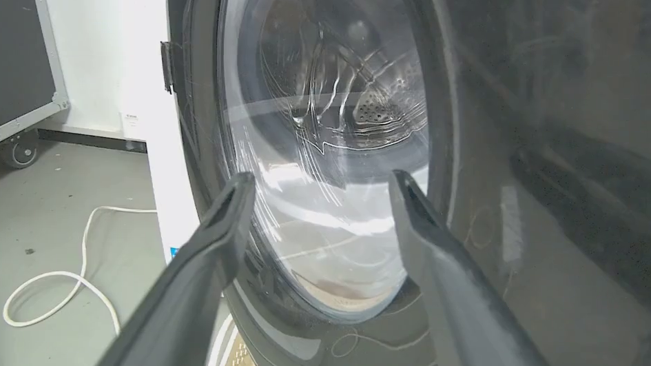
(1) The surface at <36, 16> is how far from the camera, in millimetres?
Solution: approx. 894 millimetres
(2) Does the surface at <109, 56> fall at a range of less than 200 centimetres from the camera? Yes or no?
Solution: yes
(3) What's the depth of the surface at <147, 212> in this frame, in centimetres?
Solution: approx. 89 centimetres
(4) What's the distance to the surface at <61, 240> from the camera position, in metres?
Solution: approx. 0.78 metres
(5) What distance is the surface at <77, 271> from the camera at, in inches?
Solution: approx. 28 inches
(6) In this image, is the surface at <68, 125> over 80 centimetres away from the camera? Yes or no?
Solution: yes
